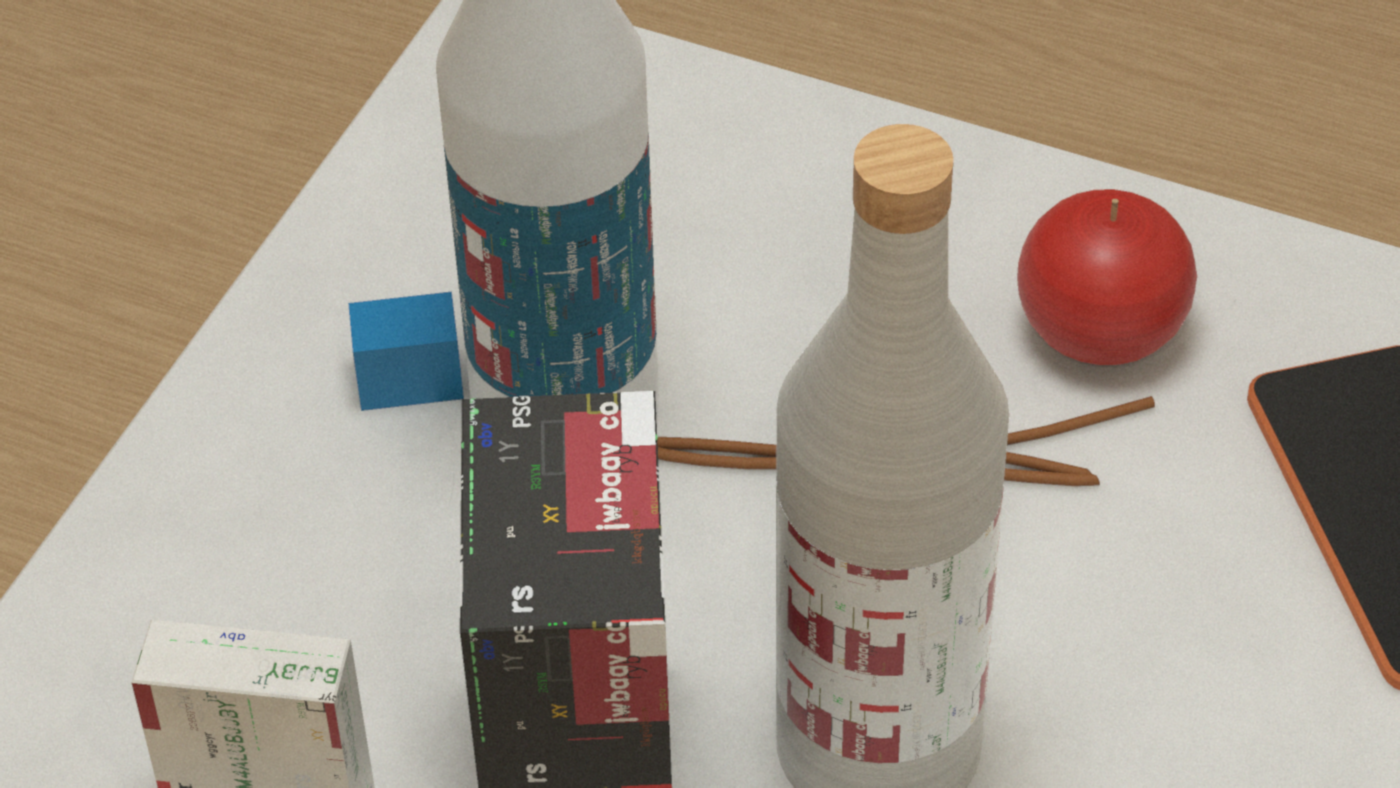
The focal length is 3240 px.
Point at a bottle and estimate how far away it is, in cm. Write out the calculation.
Pixel: (888, 501)
Opposite edges: (777, 454), (1005, 458)
Size in the image = sqrt((1005 - 777)^2 + (458 - 454)^2) = 228 px
Real size ≈ 7.4 cm
Distance = focal length * real size / size in the image = 3240 * 7.4 / 228 = 105.2 cm
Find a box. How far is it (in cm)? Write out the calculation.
Pixel: (564, 591)
Opposite edges: (460, 597), (663, 589)
Size in the image = sqrt((663 - 460)^2 + (597 - 589)^2) = 203 px
Real size ≈ 6.6 cm
Distance = focal length * real size / size in the image = 3240 * 6.6 / 203 = 105.3 cm
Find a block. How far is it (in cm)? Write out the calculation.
Pixel: (406, 351)
Opposite edges: (399, 297), (411, 404)
Size in the image = sqrt((411 - 399)^2 + (404 - 297)^2) = 108 px
Real size ≈ 4.4 cm
Distance = focal length * real size / size in the image = 3240 * 4.4 / 108 = 132.0 cm
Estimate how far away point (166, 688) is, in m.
1.105
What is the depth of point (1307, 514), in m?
1.257
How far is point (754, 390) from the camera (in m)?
1.312
